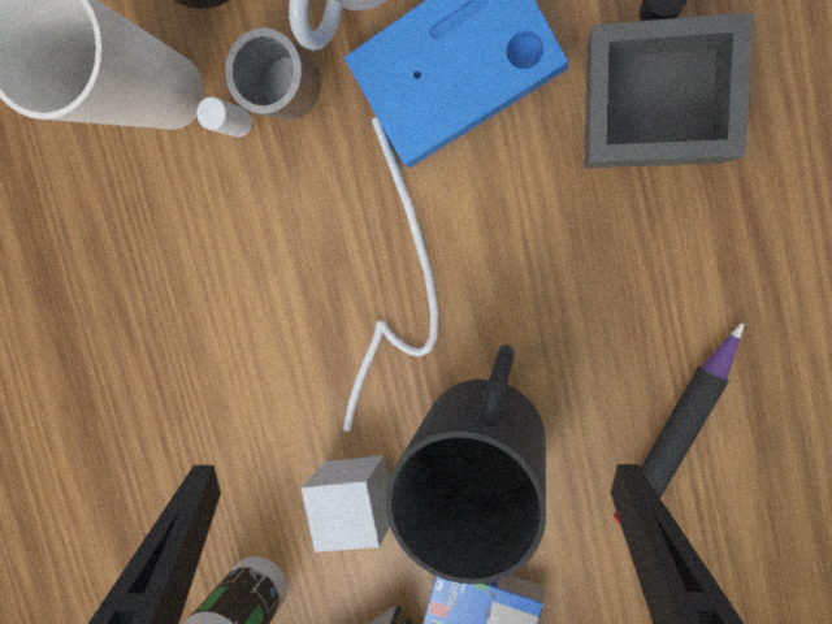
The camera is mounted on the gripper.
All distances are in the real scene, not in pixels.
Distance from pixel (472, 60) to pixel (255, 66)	0.140 m
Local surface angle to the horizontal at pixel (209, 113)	0 degrees
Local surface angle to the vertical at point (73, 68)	6 degrees
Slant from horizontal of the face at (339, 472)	90 degrees
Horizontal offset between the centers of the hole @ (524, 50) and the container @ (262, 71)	0.154 m
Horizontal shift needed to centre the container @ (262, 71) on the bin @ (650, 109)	0.231 m
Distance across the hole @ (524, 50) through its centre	0.021 m
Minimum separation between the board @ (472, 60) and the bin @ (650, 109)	0.011 m
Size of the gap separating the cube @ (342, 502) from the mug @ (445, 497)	0.031 m
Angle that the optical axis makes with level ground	76 degrees
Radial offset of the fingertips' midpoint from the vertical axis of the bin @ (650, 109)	0.146 m
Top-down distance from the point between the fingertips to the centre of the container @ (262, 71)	0.200 m
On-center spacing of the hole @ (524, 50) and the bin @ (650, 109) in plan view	0.082 m
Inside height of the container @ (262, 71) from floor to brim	0.038 m
